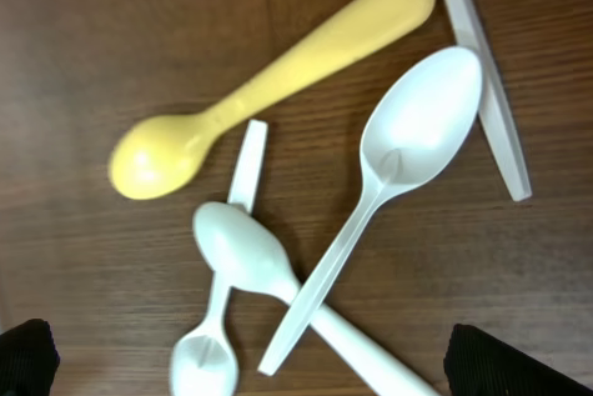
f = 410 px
**Question:** Approaching the yellow spoon seen at <160, 151> to sweep it apart from the white spoon seen at <418, 126>: come at it from the left or right, in camera terms?
**Answer:** right

**Question:** Were the white spoon seen at <418, 126> exchanged with an item placed at the very middle of the picture, in which direction, right or left, would the white spoon seen at <418, 126> be carried?
**Answer:** left

